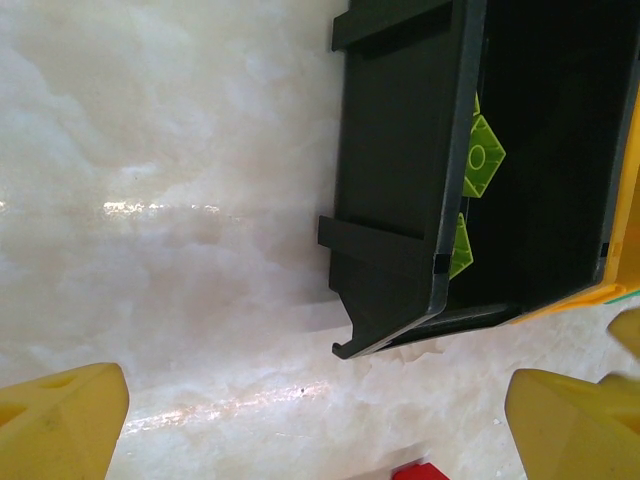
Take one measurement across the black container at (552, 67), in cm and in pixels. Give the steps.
True span ≈ 13.1 cm
Opposite edges: (338, 179), (619, 179)
Apparent span = 619 − 338 = 281 px
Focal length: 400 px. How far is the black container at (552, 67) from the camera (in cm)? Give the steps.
Depth = focal length × true span ÷ apparent span = 400 × 13.1 ÷ 281 = 18.6 cm
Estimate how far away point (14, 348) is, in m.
0.141
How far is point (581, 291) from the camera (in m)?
0.195
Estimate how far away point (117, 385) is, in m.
0.091
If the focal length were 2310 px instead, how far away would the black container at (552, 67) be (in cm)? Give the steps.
Depth = focal length × true span ÷ apparent span = 2310 × 13.1 ÷ 281 = 107.7 cm
